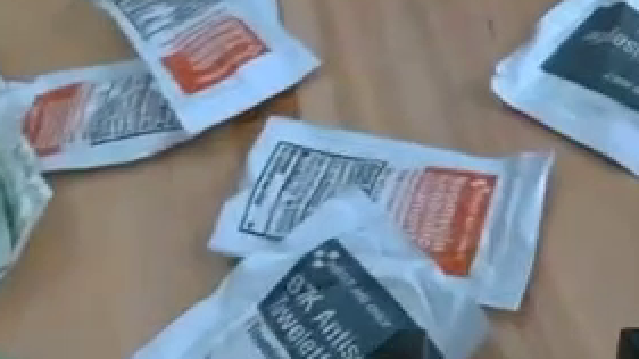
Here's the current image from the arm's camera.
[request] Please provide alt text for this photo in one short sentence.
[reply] Several white packets with orange or dark printed labels lie scattered on a brown surface.
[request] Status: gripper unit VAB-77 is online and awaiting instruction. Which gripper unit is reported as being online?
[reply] Unit VAB-77
[request] How much depth separates the dark-labelled packet at (x=299, y=326) from point (x=73, y=276) in meters? Roughly is fine. Just the number.
[reply] 0.03
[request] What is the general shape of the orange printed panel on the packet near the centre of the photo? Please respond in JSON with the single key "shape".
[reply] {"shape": "rectangular"}
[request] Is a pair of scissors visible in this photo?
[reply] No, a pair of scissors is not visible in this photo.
[request] what depth is point (x=590, y=291) at
Answer in meters. Roughly is fine. Just the number.
[reply] 0.12
[request] the depth at point (x=221, y=185) in meters? Roughly is fine. Just the number.
[reply] 0.16
